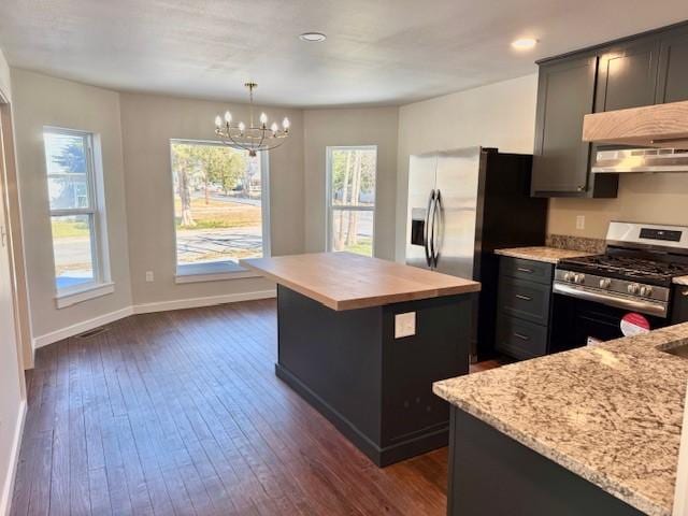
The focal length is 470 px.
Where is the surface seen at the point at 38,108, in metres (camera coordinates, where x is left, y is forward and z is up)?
(2.72, 4.16, 1.33)

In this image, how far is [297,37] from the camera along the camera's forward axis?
10.1 ft

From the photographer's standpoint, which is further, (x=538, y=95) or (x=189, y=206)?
(x=189, y=206)

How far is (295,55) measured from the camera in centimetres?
349

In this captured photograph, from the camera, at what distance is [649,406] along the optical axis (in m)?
1.08

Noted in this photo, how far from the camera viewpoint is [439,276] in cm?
278

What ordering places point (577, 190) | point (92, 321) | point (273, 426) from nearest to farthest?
1. point (273, 426)
2. point (577, 190)
3. point (92, 321)

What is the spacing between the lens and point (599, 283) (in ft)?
10.2

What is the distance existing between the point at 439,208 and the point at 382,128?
2099 mm

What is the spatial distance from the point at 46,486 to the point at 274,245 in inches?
161

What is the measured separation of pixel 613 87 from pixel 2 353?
4.10 metres

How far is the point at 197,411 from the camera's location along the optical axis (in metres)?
3.07

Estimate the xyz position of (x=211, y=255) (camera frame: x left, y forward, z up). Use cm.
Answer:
(169, 594, 3)

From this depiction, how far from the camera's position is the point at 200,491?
226 cm

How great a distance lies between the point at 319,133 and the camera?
6.02 meters

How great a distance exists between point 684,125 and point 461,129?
175 inches

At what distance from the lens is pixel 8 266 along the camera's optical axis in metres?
2.95

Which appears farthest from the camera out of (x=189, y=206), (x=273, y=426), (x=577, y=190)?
(x=189, y=206)

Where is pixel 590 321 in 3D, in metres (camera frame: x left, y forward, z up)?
(-1.77, 3.35, -0.46)

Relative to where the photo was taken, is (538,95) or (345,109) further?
(345,109)

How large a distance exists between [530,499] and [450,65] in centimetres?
349

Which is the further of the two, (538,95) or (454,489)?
(538,95)

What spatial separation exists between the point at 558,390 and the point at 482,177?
2.75 m
